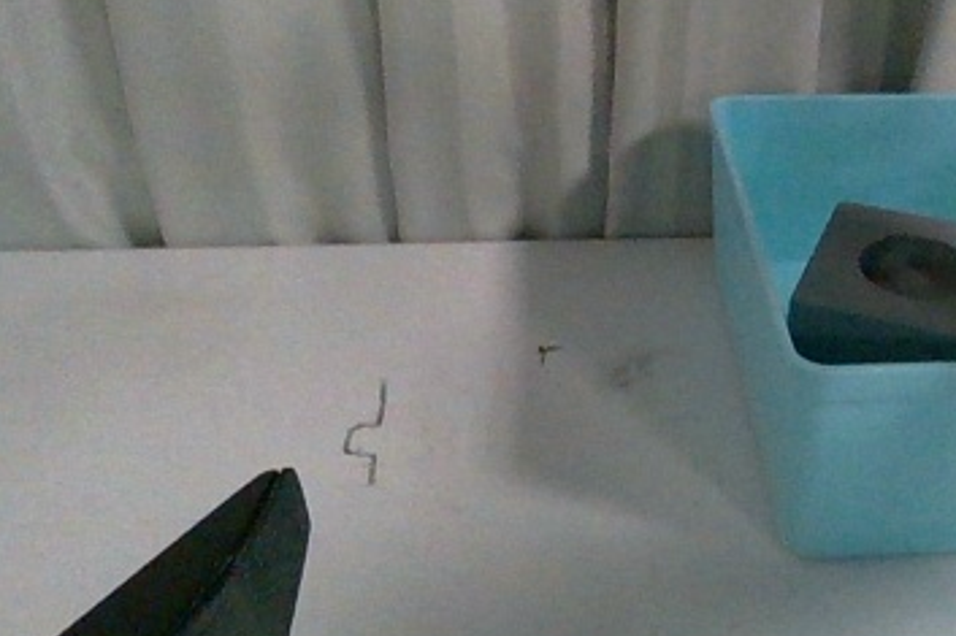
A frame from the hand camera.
Operator: With 9 cm more along my pointing direction, would I still be short of the blue box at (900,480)?
Robot: yes
